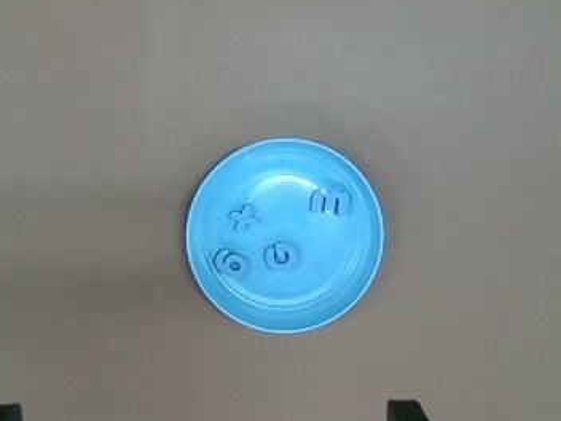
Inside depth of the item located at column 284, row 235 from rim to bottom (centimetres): 1.9
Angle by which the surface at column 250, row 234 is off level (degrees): 1
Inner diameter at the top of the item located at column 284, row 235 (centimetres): 18.6
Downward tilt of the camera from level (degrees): 80
